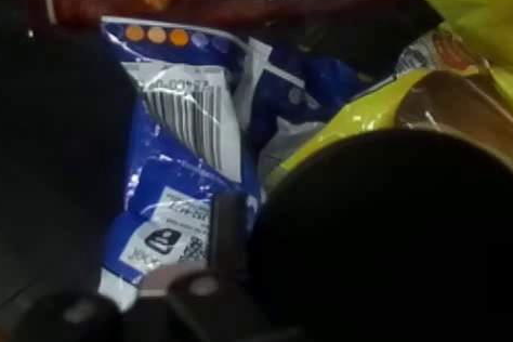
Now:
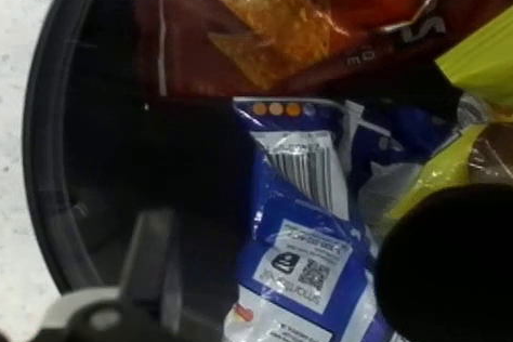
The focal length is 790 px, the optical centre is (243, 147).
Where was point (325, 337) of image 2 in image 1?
hidden
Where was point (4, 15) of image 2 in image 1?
out of view
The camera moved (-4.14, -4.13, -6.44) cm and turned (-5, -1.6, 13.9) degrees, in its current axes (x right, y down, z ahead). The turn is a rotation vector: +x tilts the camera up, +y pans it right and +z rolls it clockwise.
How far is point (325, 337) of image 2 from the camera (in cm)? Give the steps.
In image 1: hidden, so can't triangulate
Estimated depth ≈ 31.5 cm
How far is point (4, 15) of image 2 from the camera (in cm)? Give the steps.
In image 1: out of view, so can't triangulate
Estimated depth ≈ 31.4 cm
